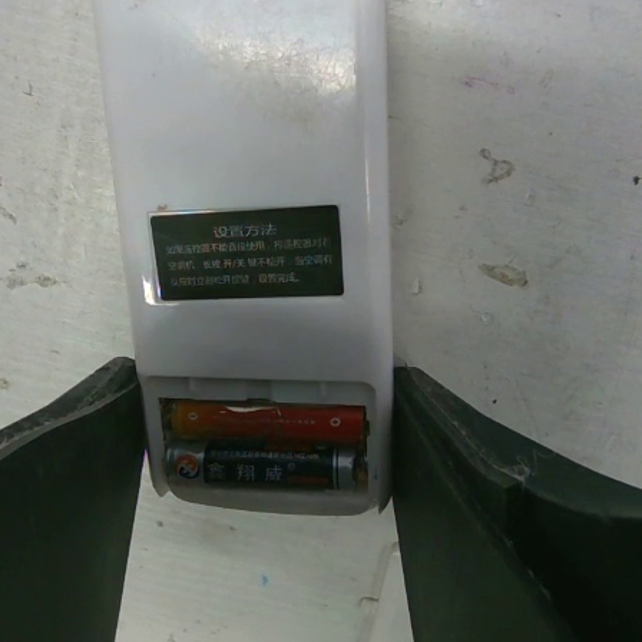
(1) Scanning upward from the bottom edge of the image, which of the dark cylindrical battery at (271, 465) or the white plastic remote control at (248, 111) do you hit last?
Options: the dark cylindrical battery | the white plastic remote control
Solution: the white plastic remote control
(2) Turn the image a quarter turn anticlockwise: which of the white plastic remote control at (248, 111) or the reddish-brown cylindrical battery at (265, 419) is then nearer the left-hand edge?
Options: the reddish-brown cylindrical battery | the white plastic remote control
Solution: the white plastic remote control
